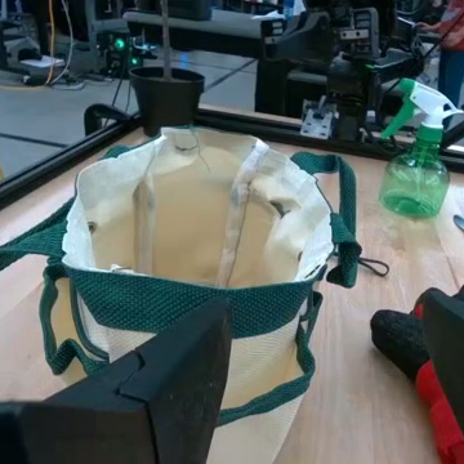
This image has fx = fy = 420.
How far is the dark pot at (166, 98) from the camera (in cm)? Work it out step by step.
Physical size ≈ 9.9 cm
Edge pixels: (137, 101), (199, 101)
Apparent size = 199 − 137 = 62 px
Distance from the camera = focal length × physical size ÷ apparent size = 420 × 9.9 ÷ 62 = 67.1 cm
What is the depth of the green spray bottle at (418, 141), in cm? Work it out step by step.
Physical size ≈ 16.4 cm
Edge pixels: (405, 215), (428, 87)
Apparent size = √((428 − 405)² + (215 − 87)²) = 130 px
Distance from the camera = focal length × physical size ÷ apparent size = 420 × 16.4 ÷ 130 = 53.0 cm
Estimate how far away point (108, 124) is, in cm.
69.4
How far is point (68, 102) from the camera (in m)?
3.83
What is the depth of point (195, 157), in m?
0.29
